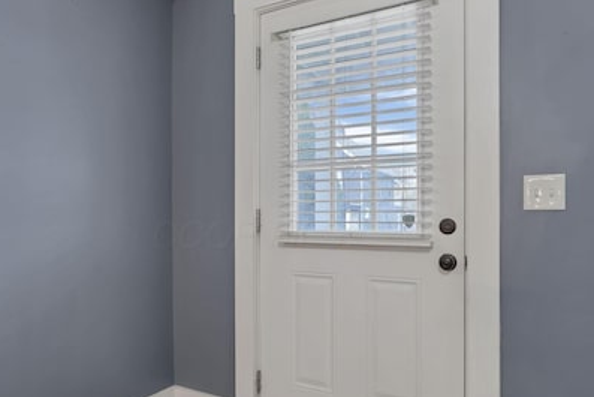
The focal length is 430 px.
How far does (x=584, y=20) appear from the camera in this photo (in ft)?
5.29

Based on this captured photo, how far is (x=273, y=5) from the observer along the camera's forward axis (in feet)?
6.91

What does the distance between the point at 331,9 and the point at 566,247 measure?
51.6 inches

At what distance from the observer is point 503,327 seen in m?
1.64

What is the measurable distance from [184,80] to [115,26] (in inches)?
16.7

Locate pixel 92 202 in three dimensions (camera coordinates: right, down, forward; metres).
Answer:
(-0.92, 0.02, 1.86)

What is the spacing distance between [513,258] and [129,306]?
166cm

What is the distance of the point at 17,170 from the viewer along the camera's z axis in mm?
1557

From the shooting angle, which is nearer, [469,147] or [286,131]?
[469,147]

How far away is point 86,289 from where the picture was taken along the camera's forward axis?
5.90 ft

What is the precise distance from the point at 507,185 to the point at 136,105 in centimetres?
167

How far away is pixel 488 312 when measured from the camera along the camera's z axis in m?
1.64

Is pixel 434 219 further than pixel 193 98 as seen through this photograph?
No

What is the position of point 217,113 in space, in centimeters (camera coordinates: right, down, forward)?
(-41, -43, 222)

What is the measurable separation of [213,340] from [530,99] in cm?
171

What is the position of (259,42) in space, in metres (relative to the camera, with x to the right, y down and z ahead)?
(-0.19, -0.74, 2.14)

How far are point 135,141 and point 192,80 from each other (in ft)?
1.51

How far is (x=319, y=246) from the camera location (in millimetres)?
1974

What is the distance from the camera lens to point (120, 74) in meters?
2.04

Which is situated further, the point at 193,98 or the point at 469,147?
the point at 193,98

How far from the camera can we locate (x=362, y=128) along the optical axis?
191cm
